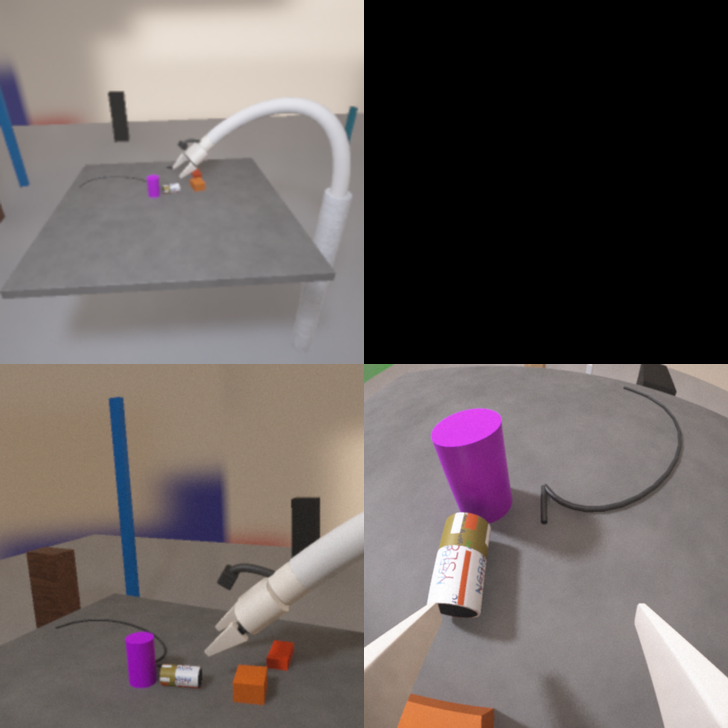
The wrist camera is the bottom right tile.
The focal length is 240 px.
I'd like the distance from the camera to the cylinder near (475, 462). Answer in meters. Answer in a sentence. The distance between the lens and the cylinder near (475, 462) is 0.133 m.
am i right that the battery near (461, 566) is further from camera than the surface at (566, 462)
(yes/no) no
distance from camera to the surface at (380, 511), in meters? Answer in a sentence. Looking through the camera, the surface at (380, 511) is about 0.195 m away.
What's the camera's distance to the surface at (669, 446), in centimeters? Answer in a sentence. The surface at (669, 446) has a depth from the camera of 24.8 cm.
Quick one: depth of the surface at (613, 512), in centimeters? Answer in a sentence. The surface at (613, 512) appears at a camera distance of 19.3 cm.
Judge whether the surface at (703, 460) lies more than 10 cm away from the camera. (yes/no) yes
